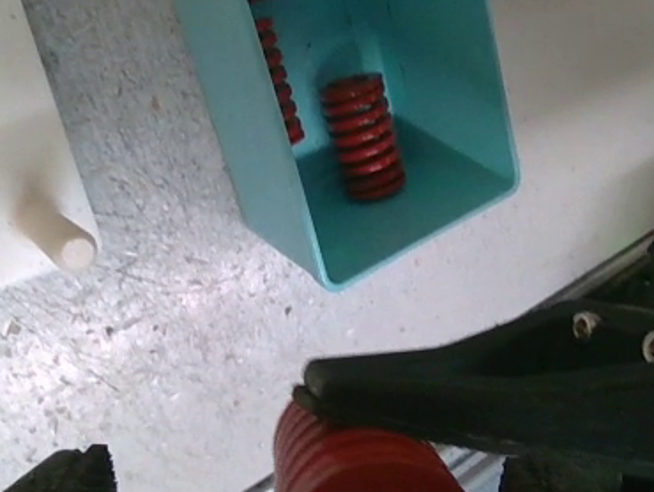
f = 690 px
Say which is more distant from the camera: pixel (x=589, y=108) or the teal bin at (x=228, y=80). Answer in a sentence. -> Between the teal bin at (x=228, y=80) and pixel (x=589, y=108), the one that lies farther from the camera is pixel (x=589, y=108).
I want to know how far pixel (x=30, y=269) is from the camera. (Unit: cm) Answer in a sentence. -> From the viewpoint of this photo, pixel (x=30, y=269) is 25.5 cm away.
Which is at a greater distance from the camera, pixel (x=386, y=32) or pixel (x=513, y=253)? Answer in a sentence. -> Checking pixel (x=386, y=32) against pixel (x=513, y=253), the farther from the camera turns out to be pixel (x=513, y=253).
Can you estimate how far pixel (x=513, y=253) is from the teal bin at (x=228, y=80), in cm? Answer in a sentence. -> The segment joining the teal bin at (x=228, y=80) and pixel (x=513, y=253) has a length of 23.0 cm.
